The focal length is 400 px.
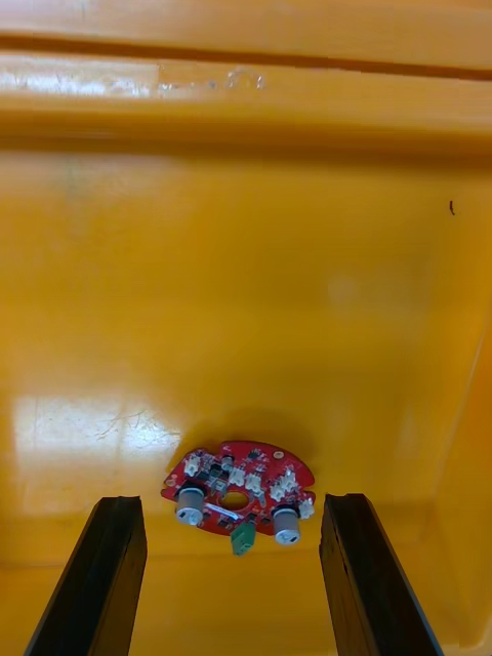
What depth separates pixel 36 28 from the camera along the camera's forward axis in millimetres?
113

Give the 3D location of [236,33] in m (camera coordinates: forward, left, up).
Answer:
(0.114, 0.000, 0.082)

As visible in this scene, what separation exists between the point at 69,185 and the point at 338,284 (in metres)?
0.140

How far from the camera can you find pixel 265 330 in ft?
0.717

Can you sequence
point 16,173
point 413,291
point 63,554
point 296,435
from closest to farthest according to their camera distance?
point 16,173
point 413,291
point 296,435
point 63,554

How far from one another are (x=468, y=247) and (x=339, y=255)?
70mm

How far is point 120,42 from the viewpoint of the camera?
114 millimetres

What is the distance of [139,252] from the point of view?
0.197m

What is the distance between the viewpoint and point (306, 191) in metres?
0.193

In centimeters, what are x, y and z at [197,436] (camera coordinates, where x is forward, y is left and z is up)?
(24.1, 2.3, -7.1)

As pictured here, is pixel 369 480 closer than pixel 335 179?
No

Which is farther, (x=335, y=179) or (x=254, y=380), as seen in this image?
(x=254, y=380)

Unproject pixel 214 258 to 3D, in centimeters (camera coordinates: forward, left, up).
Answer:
(20.1, 1.1, 3.0)

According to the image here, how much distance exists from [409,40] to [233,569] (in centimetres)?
31.0

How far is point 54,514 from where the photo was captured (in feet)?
0.833

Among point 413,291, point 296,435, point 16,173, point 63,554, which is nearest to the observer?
point 16,173

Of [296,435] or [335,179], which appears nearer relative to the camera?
[335,179]

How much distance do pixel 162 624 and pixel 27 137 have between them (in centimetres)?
29.9

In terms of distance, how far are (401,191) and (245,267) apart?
0.085m

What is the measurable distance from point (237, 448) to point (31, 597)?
0.176 meters

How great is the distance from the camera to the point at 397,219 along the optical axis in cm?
20.2

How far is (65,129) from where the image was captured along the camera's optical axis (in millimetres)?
164

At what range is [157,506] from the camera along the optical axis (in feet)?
0.849
